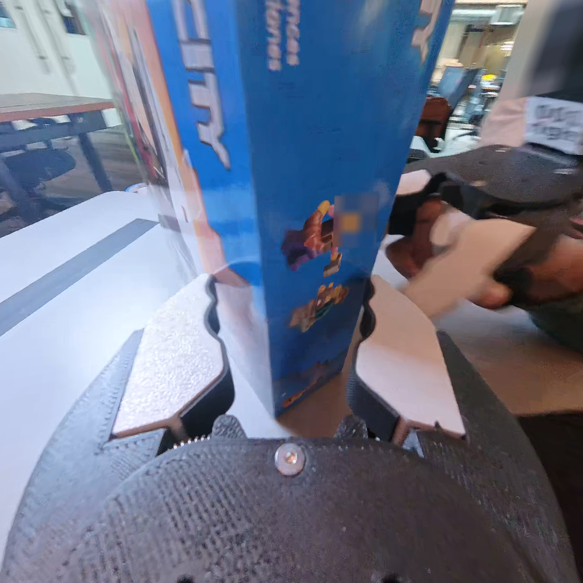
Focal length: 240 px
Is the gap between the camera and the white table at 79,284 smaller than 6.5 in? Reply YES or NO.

NO

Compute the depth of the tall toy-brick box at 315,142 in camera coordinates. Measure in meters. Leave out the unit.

0.070

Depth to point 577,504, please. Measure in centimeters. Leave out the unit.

14.3

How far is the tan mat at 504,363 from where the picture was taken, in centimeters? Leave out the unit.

23.5

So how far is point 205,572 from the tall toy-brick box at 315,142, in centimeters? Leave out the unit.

9.3

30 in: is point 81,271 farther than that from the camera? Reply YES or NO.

NO

